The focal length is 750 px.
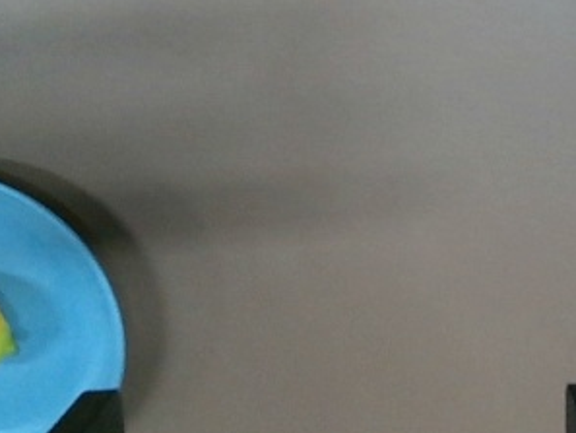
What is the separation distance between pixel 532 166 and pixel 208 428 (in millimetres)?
252

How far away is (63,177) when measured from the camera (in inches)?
17.28

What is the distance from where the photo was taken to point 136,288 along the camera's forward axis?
458 millimetres

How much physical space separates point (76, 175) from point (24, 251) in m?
0.052

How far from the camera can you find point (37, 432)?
19.23 inches

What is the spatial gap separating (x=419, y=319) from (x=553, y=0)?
0.645 ft

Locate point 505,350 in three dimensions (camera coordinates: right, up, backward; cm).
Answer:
(12.9, -7.9, -44.4)

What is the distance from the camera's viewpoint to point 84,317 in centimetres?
45.5

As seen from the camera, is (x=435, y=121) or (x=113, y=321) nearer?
(x=435, y=121)

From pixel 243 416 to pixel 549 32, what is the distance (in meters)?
0.290

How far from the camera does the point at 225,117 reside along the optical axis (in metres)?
0.415

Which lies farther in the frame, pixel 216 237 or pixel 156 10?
pixel 216 237

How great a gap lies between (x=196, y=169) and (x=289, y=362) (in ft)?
0.421

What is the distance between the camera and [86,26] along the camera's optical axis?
0.407 m

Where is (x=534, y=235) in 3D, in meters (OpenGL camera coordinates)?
(0.140, -0.011, -0.417)

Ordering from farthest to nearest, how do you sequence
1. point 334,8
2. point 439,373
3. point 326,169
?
1. point 439,373
2. point 326,169
3. point 334,8

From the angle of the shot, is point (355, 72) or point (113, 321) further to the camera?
point (113, 321)

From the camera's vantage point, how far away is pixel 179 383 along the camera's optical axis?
0.476 meters

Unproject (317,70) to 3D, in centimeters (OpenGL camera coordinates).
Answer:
(1.6, 7.8, -39.9)

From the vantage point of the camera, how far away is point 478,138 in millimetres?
401

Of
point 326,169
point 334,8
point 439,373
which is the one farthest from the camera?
point 439,373

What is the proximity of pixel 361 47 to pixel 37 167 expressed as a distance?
19.2 centimetres

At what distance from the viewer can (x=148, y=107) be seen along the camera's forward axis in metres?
0.418
